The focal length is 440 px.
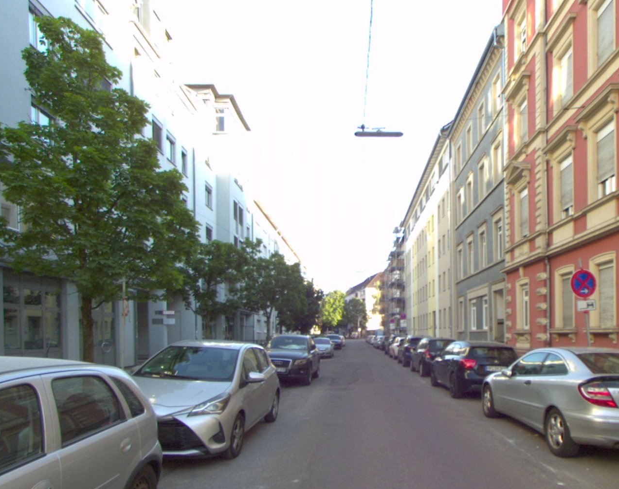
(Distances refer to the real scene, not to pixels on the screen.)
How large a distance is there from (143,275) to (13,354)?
20.3 feet

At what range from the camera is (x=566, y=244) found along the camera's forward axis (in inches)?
526

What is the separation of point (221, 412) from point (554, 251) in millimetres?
12621

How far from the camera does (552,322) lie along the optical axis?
555 inches

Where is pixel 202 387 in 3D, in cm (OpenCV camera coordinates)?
(-143, 194, 601)

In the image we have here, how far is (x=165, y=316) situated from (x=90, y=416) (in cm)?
2250

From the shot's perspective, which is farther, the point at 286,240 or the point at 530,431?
the point at 286,240

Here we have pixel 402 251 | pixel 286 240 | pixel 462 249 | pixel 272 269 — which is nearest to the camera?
pixel 462 249

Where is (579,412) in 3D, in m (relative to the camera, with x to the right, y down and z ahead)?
(3.14, 1.89, 4.47)

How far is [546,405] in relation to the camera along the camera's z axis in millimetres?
5152

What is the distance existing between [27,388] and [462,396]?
870 cm

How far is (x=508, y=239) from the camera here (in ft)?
60.3

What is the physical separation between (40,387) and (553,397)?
17.7ft

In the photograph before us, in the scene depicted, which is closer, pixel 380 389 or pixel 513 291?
pixel 380 389

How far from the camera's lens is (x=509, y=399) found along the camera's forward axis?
6.46m

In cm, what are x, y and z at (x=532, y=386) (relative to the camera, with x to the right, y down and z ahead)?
(330, 202, 586)

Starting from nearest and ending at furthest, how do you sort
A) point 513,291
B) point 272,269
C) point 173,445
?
point 173,445, point 513,291, point 272,269

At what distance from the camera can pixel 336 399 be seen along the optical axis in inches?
439

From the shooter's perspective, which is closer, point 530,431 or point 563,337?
point 530,431

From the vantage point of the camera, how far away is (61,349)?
52.4 feet

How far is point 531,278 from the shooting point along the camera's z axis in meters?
15.7

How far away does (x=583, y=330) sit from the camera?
12051 mm

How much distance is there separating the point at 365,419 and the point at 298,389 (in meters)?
6.04
